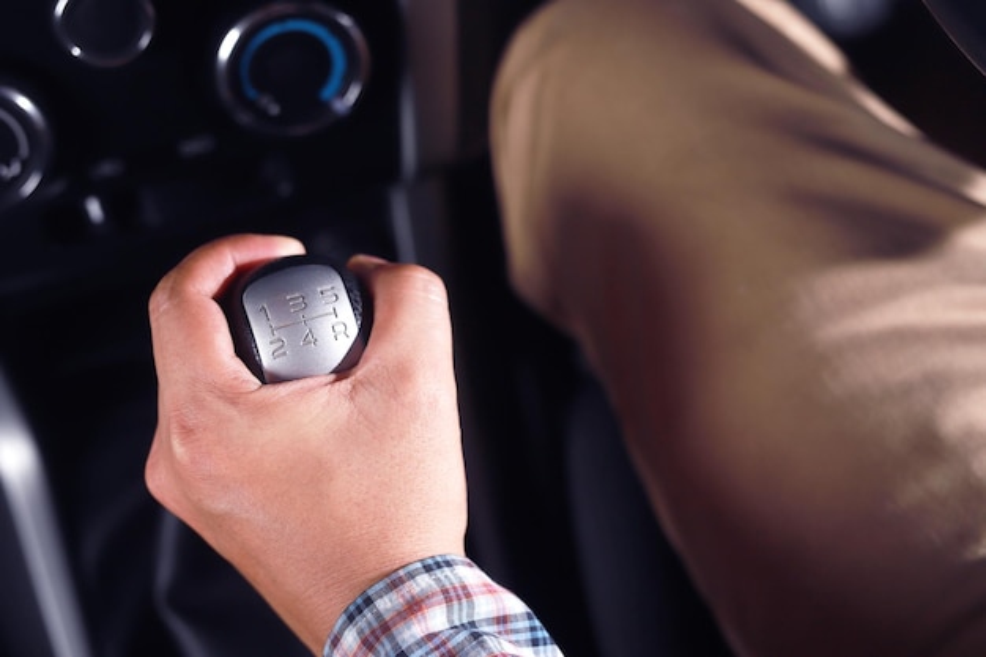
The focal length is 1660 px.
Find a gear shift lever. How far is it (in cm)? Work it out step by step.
Location: (298, 319)
Edge pixels: (227, 317), (367, 319)
Span in pixels = √((367 − 227)² + (319 − 317)²) = 140 px
True span ≈ 5.0 cm
Distance from the camera = focal length × true span / span in pixels = 1660 × 5.0 / 140 = 59.3 cm
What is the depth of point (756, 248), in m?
0.670
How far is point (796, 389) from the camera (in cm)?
63.3
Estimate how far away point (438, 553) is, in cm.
56.6
